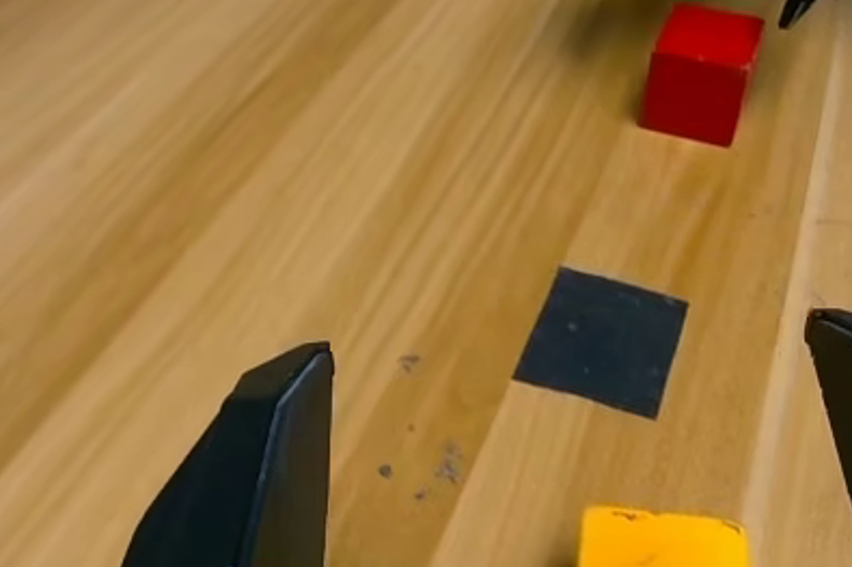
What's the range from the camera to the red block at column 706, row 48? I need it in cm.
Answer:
34.2
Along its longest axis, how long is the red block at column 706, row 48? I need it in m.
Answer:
0.054
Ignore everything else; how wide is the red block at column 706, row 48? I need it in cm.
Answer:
3.8
